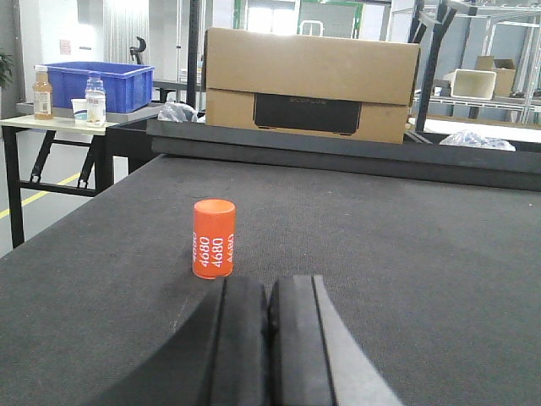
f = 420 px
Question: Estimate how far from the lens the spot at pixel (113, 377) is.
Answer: The camera is 32.3 centimetres from the spot at pixel (113, 377).

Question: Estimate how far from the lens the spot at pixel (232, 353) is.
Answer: The camera is 8.0 centimetres from the spot at pixel (232, 353).

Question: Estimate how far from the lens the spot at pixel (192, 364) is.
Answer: The camera is 7.6 centimetres from the spot at pixel (192, 364).

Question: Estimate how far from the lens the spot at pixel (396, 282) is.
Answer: The camera is 49.9 centimetres from the spot at pixel (396, 282).

